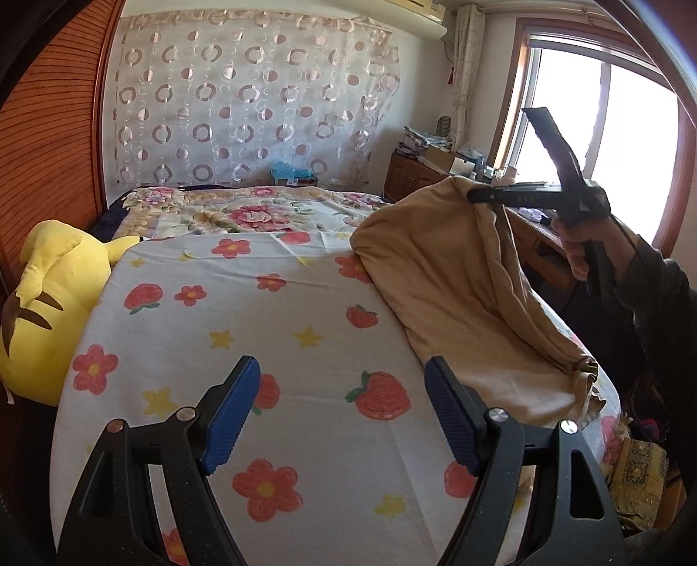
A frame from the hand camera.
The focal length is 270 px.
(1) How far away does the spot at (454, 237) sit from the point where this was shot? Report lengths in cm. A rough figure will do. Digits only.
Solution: 30
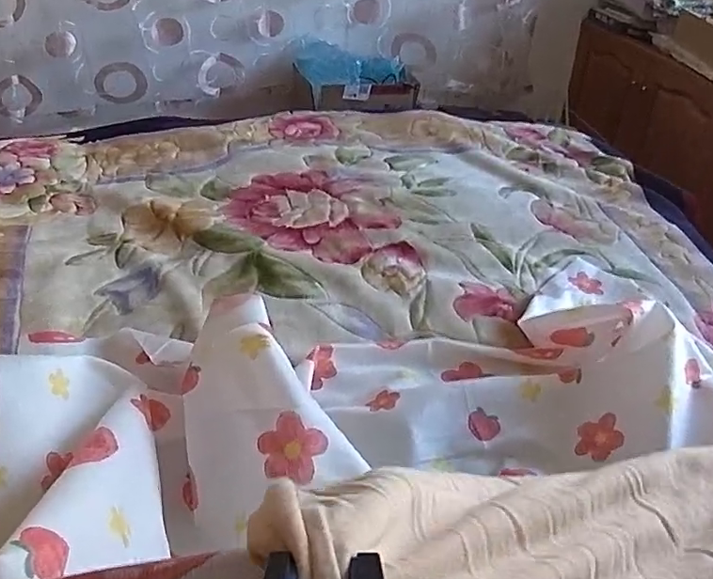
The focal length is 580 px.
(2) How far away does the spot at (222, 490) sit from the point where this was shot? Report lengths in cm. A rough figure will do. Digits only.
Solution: 41
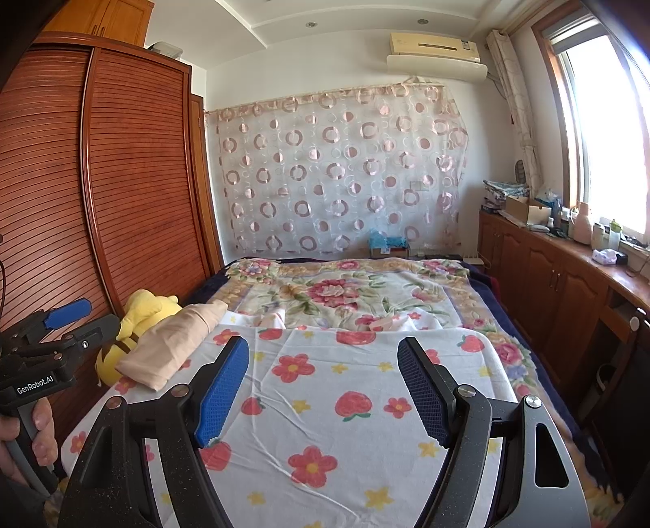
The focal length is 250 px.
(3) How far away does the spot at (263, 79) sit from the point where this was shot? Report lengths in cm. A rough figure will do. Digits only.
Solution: 169
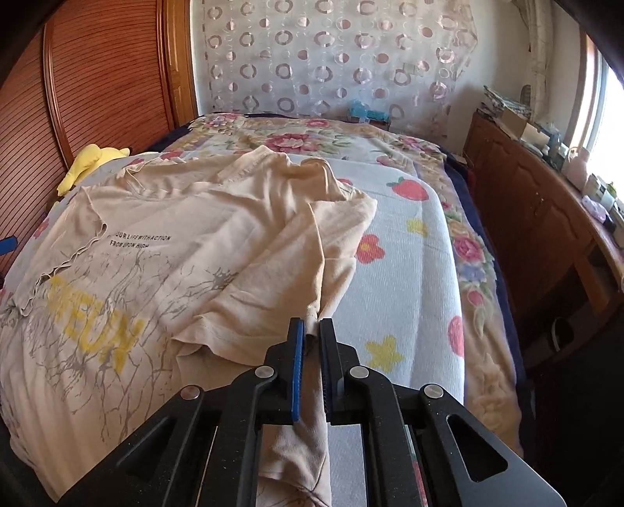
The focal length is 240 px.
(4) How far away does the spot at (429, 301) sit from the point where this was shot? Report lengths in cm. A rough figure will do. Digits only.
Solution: 17
